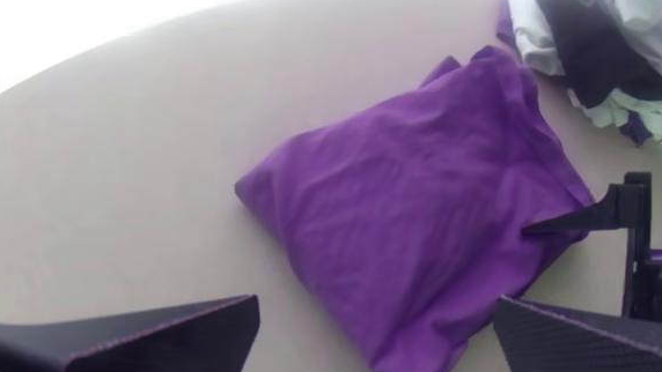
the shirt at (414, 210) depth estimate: 253 mm
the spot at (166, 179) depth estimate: 273 mm
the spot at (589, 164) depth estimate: 409 mm
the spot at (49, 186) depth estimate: 244 mm
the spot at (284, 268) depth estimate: 270 mm
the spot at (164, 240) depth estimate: 256 mm
